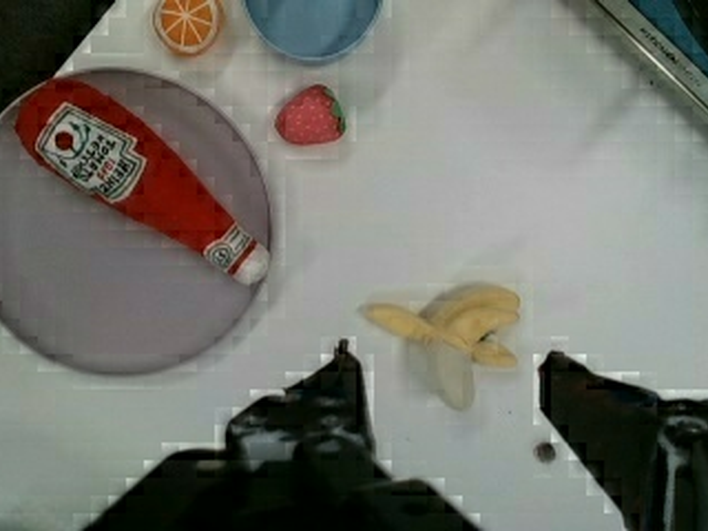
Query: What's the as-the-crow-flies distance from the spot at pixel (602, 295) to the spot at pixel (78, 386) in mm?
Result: 453 millimetres.
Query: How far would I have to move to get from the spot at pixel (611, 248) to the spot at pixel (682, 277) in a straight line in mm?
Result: 65 millimetres.
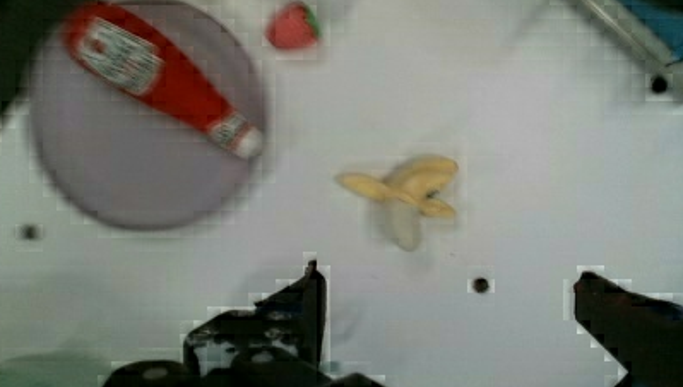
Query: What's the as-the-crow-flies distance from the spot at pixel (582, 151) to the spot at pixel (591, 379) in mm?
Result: 243 millimetres.
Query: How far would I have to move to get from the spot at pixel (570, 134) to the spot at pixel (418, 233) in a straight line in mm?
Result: 203 millimetres.
